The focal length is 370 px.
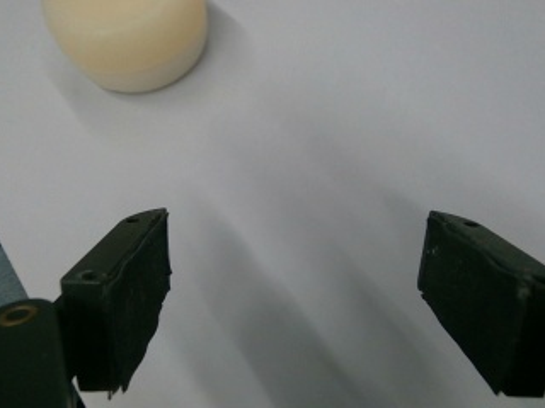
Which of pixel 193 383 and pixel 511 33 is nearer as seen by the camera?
pixel 193 383

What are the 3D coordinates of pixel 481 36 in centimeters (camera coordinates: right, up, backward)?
(9.2, 7.4, -16.7)

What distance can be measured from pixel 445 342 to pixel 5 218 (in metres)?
0.173

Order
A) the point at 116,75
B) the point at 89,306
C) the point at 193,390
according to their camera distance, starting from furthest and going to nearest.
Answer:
the point at 116,75
the point at 193,390
the point at 89,306

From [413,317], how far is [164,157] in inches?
4.42

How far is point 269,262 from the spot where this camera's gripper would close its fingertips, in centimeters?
2.6

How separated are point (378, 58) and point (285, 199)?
79 mm

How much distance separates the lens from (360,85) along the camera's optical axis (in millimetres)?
161

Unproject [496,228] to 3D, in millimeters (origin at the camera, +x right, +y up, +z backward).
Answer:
(81, -9, -136)

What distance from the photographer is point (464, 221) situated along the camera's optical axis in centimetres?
9.0

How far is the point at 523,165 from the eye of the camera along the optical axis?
0.144 meters

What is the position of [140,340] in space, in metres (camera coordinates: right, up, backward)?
(-0.028, -0.029, -0.076)

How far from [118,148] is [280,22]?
96 mm

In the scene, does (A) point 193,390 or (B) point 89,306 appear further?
(A) point 193,390

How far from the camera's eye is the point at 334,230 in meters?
0.138

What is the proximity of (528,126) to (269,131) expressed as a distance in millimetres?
103

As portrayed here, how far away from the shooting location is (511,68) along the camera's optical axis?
0.160 meters

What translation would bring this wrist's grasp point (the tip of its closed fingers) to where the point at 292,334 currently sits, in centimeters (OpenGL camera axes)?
(0.2, -3.6, -1.3)

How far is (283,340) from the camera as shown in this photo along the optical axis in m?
0.125

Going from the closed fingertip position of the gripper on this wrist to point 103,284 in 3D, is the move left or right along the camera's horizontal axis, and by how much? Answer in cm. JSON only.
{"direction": "left", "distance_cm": 3.4}

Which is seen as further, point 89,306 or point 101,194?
point 101,194

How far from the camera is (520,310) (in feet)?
0.220

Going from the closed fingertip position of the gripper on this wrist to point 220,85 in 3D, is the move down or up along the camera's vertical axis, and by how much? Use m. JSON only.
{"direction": "up", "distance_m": 0.061}

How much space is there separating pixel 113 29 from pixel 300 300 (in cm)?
12.2

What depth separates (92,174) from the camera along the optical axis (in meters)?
0.152

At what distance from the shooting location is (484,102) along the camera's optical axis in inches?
6.08

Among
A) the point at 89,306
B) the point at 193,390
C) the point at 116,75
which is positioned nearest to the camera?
the point at 89,306
